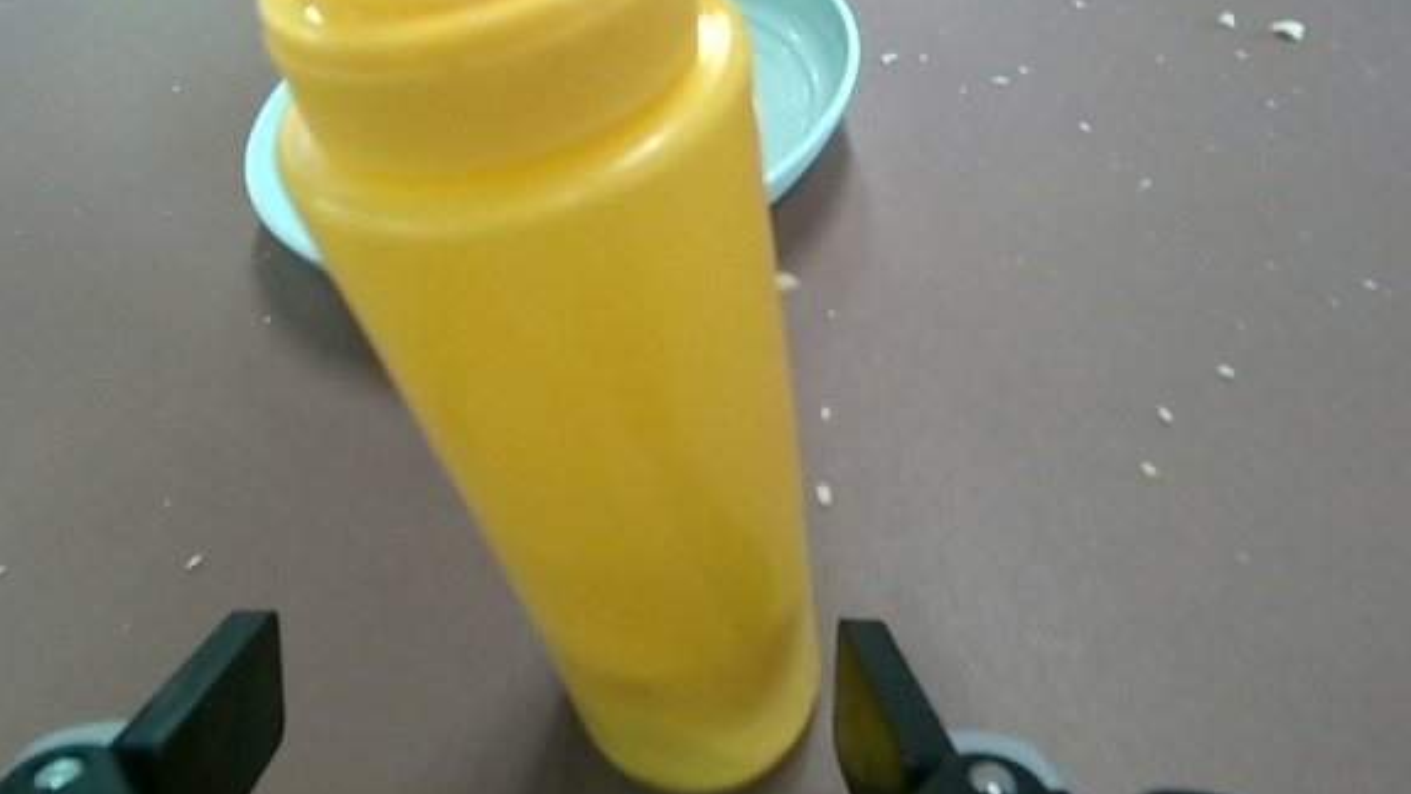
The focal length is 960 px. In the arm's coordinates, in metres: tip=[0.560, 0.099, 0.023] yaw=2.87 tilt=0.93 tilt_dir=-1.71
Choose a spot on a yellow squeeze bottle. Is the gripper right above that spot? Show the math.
Yellow squeeze bottle: pixel (551, 367)
Where the gripper would land: (568, 640)
Offset right in the picture ≈ 0.019 m
Offset up in the picture ≈ -0.016 m, ignoring height (the point only appears above the landing spot because of the viewpoint)
Picture right, in the arm's axes = (cos(yaw), sin(yaw)) = (cos(2.87), sin(2.87)) = (-0.963, 0.268)
Picture up, in the arm's axes = (-sin(yaw), cos(yaw)) = (-0.268, -0.963)
Move = offset right * picture right + offset up * picture up = 0.019 * (-0.963, 0.268) + (-0.016) * (-0.268, -0.963) = (-0.014, 0.021) m
New position = tip + move = (0.560, 0.099) + (-0.014, 0.021) = (0.546, 0.120) m
Distance to move = sqrt((-0.014)^2 + 0.021^2) = 0.025 m
Lined up (within 0.02 m)? 0.025 >= 0.02, so no
